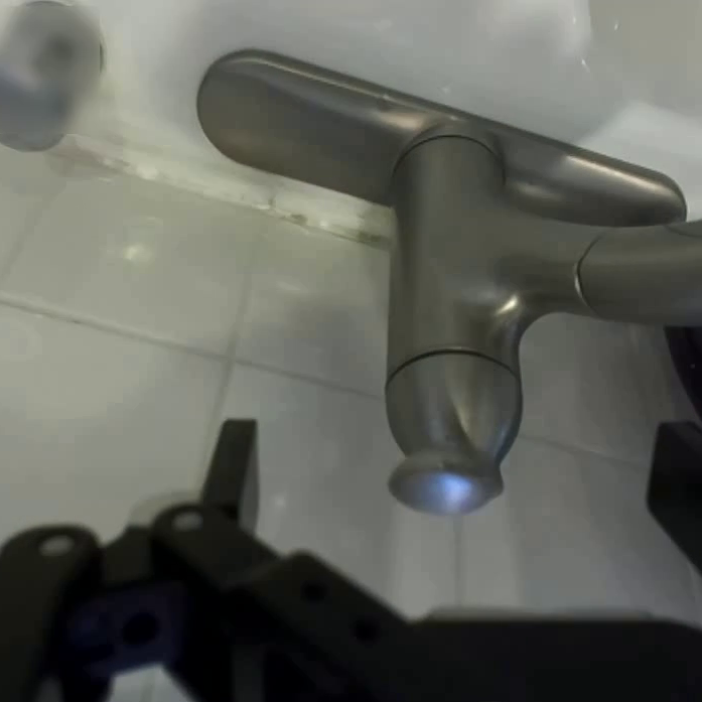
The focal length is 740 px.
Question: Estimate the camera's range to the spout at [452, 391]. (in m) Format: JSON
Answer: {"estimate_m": 0.259}

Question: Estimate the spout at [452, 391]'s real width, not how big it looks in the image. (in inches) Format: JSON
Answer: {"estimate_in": 1.7}

